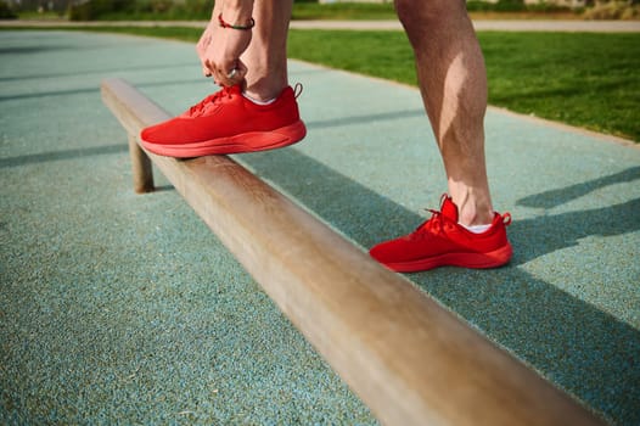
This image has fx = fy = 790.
Figure out the length of the red sneaker @ column 228, row 127. Answer: Lengthwise, the red sneaker @ column 228, row 127 comes in at around 0.28 m.
Please work out how wide the red sneaker @ column 228, row 127 is. Answer: The physical width of the red sneaker @ column 228, row 127 comes out to 0.11 m.
Where along the depth axis is the red sneaker @ column 228, row 127, counting from the camera? Answer: Seen from the camera, the red sneaker @ column 228, row 127 lies at a depth of 1.37 m.
